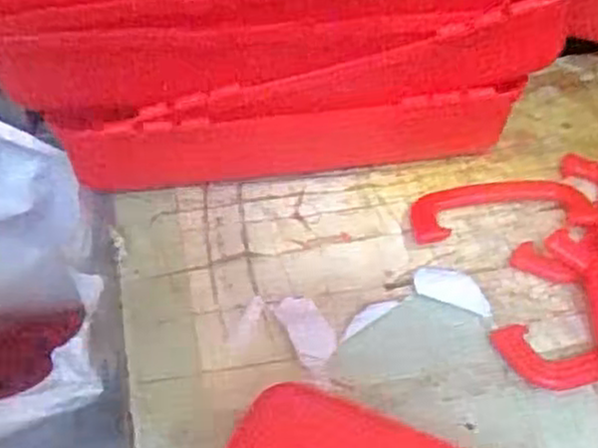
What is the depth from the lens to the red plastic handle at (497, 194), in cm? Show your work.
Opposite edges: (410, 225), (584, 194)
Actual size parallel to the image plane ≈ 13.0 cm
Size in the image = √((584 − 410)² + (225 − 194)²) = 177 px
Focal length ≈ 750 px
Distance from the camera = focal length × actual size / size in the image = 750 × 13.0 / 177 = 55.1 cm
